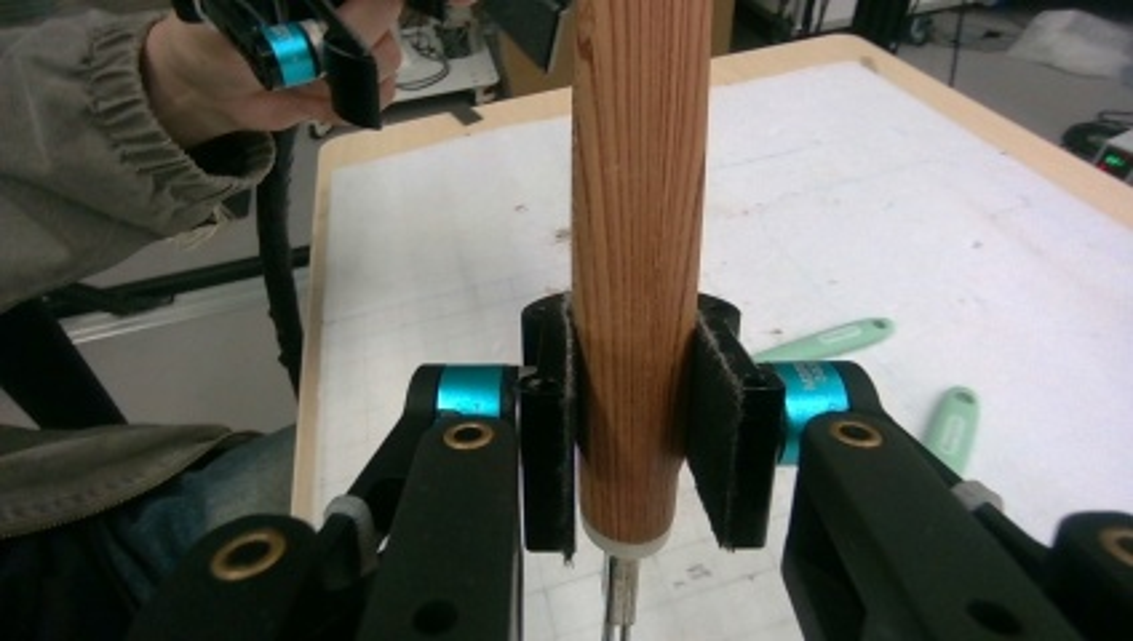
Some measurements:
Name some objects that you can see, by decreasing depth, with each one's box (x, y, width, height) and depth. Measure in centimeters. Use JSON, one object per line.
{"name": "clear plastic bag", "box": [1007, 11, 126, 72], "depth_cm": 188.0}
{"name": "light green utensil", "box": [754, 318, 141, 45], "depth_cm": 31.5}
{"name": "light green utensil", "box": [925, 387, 53, 88], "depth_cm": 26.7}

